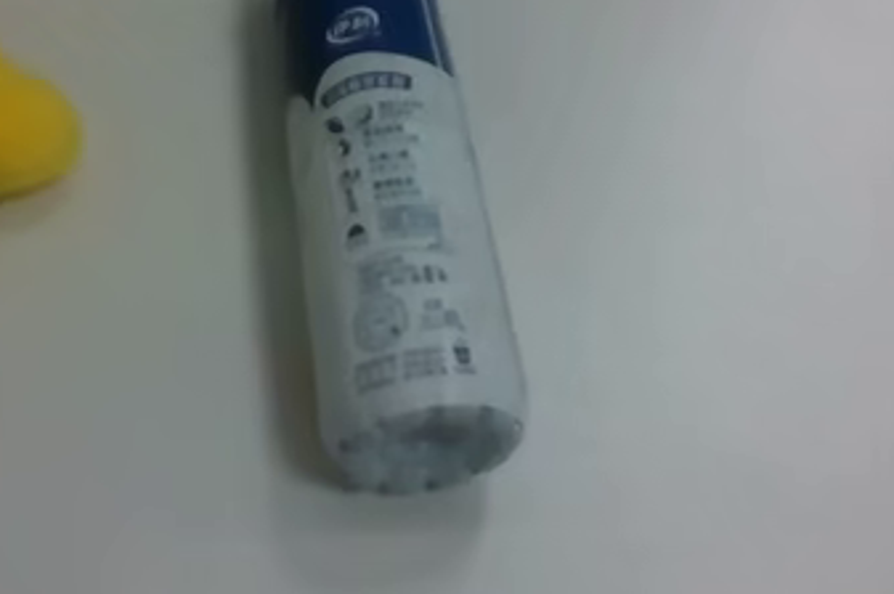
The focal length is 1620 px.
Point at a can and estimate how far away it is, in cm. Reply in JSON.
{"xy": [388, 197], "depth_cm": 38.3}
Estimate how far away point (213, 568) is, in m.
0.379
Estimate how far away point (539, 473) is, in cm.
39.9
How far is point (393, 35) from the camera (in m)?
0.410
